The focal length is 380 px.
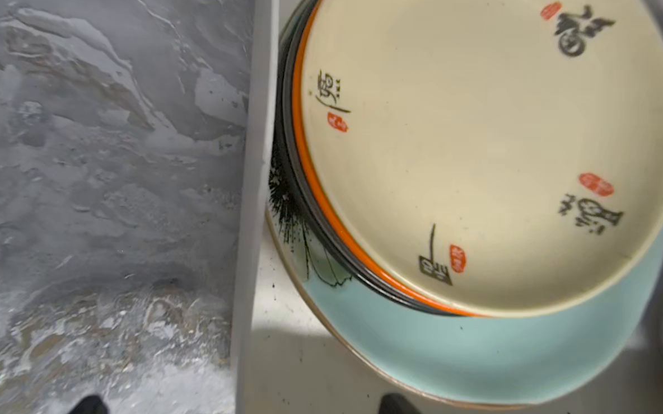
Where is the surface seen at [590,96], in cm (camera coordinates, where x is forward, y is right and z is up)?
(19.2, 10.7, 4.4)

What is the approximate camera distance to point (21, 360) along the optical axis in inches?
5.26

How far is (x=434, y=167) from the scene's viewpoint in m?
0.169

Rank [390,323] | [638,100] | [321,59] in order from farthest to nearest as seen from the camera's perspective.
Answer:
[638,100], [390,323], [321,59]

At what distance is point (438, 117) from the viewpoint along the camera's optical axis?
171 millimetres

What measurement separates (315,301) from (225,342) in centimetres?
5.0

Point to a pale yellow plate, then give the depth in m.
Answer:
(484, 112), 0.179 m

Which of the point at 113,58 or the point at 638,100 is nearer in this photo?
the point at 113,58

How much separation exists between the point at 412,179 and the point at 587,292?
72 millimetres

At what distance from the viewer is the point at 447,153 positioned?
17.1 cm

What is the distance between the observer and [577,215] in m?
0.184

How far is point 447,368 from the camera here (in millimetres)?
173

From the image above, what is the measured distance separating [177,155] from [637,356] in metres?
0.263

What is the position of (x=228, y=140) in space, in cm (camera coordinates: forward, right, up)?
(18.0, -5.2, 3.1)

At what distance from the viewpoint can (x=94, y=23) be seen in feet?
0.535

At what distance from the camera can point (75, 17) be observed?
160 mm

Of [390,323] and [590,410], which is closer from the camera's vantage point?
[390,323]

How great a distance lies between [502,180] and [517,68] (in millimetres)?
46
